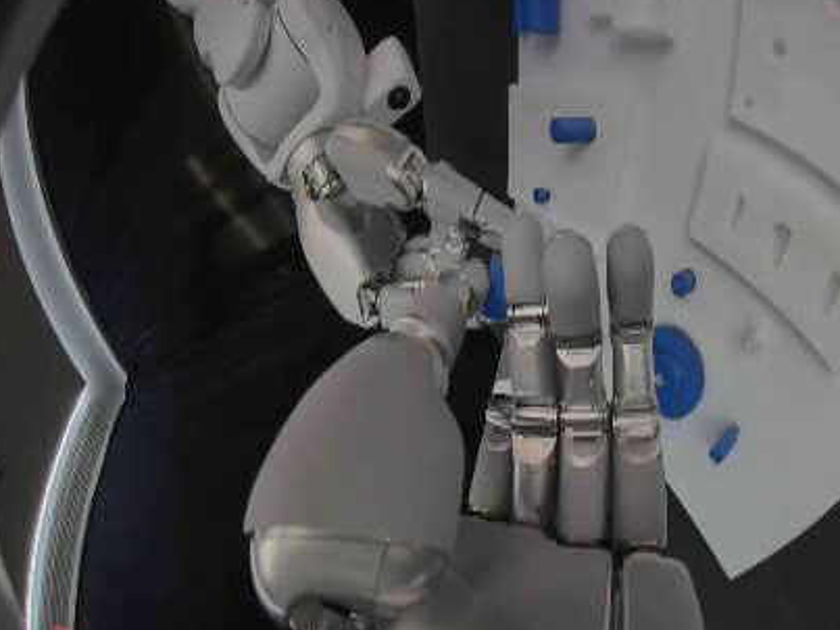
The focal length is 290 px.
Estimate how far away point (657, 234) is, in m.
0.17
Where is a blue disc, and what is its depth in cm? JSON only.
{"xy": [676, 368], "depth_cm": 17.3}
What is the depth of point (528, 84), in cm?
24.3
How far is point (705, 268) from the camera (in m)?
0.14
